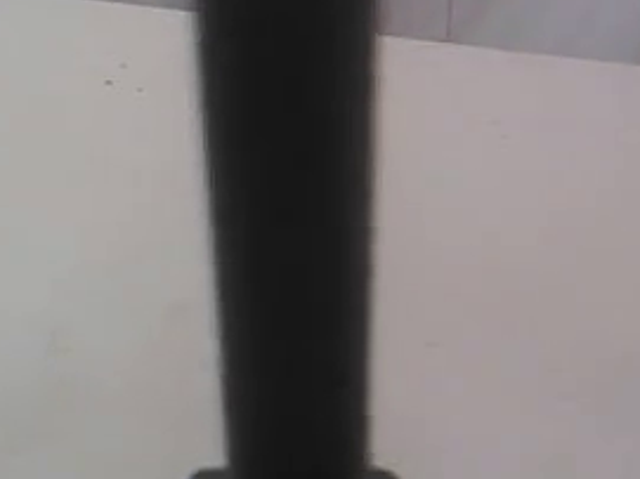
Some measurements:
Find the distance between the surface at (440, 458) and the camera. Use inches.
Looks like 16.0 in.
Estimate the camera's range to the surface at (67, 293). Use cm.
Depth: 48.8 cm.
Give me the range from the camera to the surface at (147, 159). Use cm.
The camera is 56.0 cm from the surface at (147, 159).
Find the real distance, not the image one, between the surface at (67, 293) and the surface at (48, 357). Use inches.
Estimated: 1.5 in.
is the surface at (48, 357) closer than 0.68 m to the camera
Yes
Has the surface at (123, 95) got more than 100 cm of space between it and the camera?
No
